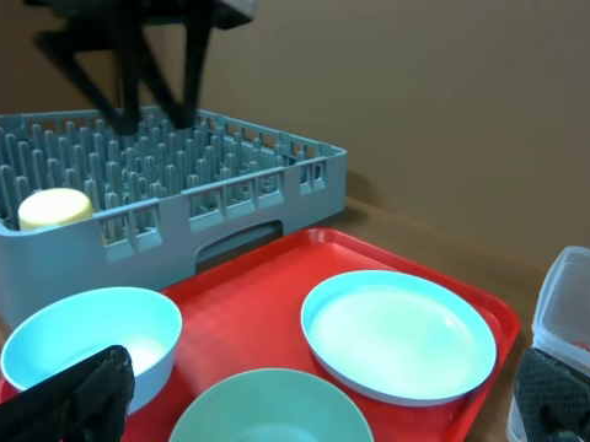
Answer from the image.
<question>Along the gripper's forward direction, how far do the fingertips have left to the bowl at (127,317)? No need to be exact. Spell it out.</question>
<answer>two hundred five millimetres</answer>
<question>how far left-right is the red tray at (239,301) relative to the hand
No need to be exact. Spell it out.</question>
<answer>ninety-two millimetres left</answer>
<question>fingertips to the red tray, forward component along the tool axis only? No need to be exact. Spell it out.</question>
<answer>two hundred seventy-six millimetres</answer>
